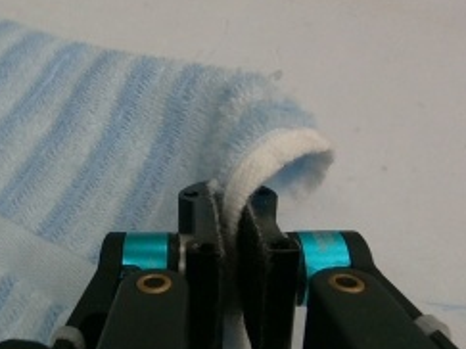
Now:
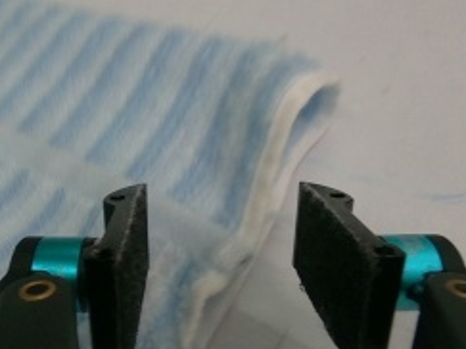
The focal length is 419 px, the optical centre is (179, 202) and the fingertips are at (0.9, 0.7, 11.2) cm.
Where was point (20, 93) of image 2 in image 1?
out of view
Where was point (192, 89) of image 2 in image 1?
[169, 137]
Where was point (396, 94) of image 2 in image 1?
[394, 174]
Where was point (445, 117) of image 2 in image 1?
[447, 207]
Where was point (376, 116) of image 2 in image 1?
[375, 198]
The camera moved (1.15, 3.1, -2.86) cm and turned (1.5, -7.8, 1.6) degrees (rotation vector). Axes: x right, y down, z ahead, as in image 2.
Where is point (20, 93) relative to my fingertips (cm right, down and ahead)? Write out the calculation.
Match in image 1: out of view, so can't triangulate
Estimated depth: about 19.1 cm
Right of the camera = (x - centre x) * depth / focal length = (20 - 179) * 19.1 / 419 = -7.2 cm
Down from the camera = (y - centre y) * depth / focal length = (93 - 202) * 19.1 / 419 = -5.0 cm
From the fingertips = (right, down, depth) - fingertips = (-7.2, -5.0, 19.1) - (0.9, 0.7, 11.2) = (-8.1, -5.7, 7.9) cm
Would the fingertips close on that exact spot? no
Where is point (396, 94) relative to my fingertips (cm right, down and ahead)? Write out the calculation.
Match in image 1: (394, 174)
Lens distortion: small
Without the rotation = (394, 174) rotated by (-1.5, 7.8, -1.6) degrees = (471, 176)
Disparity in y = 176 - 94 = 82 px
Pixels from centre = 176 - 202 = -26 px
Depth = (focal length * move down - pixels from centre * move ahead) / disparity = (419 * 3.1 - (-26) * (-2.86)) / 82 = (1298.9 - 74.36) / 82 = 1224.54 / 82 = 14.9 cm
Right of the camera = (x - centre x) * depth / focal length = (396 - 179) * 14.9 / 419 = 7.7 cm
Down from the camera = (y - centre y) * depth / focal length = (94 - 202) * 14.9 / 419 = -3.8 cm
From the fingertips = (right, down, depth) - fingertips = (7.7, -3.8, 14.9) - (0.9, 0.7, 11.2) = (6.8, -4.5, 3.7) cm
Would the fingertips close on that exact spot? no
